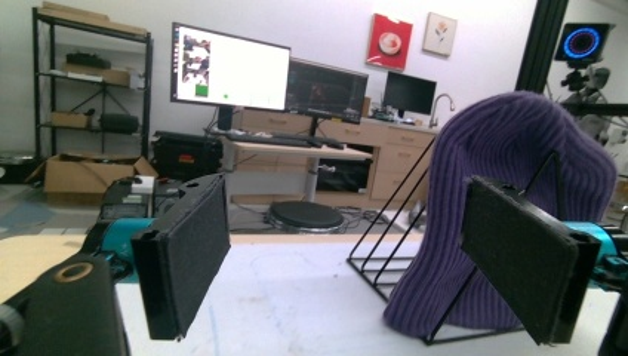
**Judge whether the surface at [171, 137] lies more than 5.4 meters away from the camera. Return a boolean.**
False

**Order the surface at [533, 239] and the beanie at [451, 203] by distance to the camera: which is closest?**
The surface at [533, 239].

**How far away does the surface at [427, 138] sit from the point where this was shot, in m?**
About 3.254 meters.

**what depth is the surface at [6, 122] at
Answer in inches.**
About 98.0 inches.

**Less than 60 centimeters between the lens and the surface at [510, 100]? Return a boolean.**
True

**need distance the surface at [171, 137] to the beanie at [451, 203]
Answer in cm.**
About 270.0 centimeters.

